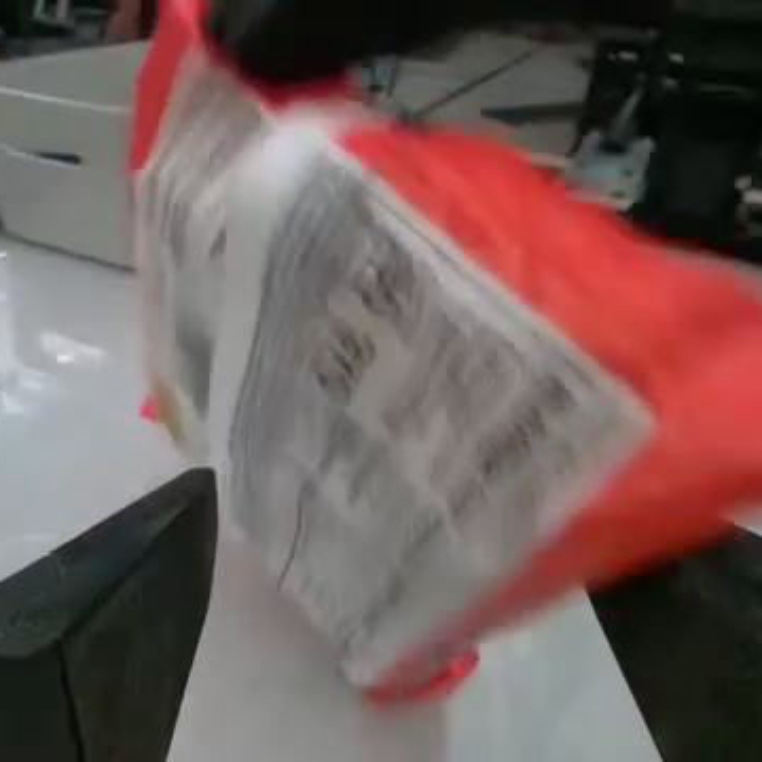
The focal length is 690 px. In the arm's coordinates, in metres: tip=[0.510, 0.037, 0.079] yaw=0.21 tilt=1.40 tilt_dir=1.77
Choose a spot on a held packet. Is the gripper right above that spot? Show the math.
Held packet: at (434, 382)
Going straight down, the gripper lands at: (396, 507)
Gap right in the picture ≈ 0.000 m
Gap up in the picture ≈ -0.012 m (measured in the arm's xy plane; from this camera angle, the point appears above the landing spot)
Picture right, in the arm's axes = (cos(yaw), sin(yaw)) = (cos(0.21), sin(0.21)) = (0.978, 0.208)
Picture up, in the arm's axes = (-sin(yaw), cos(yaw)) = (-0.208, 0.978)
Move = gap right × picture right + gap up × picture up = 0.000 × (0.978, 0.208) + (-0.012) × (-0.208, 0.978) = (0.002, -0.012) m
Target = tip + move = (0.510, 0.037) + (0.002, -0.012) = (0.512, 0.025) m
Length of the move = √(0.002² + (-0.012)²) = 0.012 m
Lined up (within 0.02 m)? 0.012 < 0.02, so yes
